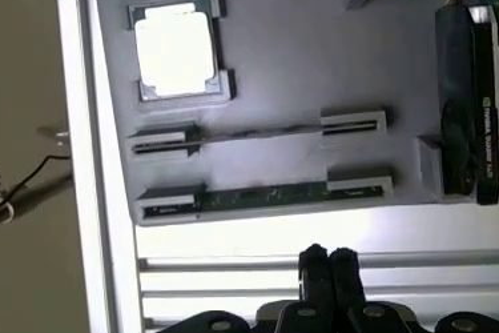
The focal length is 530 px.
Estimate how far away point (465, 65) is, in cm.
23.1
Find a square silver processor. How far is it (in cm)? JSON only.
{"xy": [172, 24], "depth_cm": 29.1}
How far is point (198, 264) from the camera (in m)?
0.331
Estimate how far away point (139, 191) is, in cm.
31.8
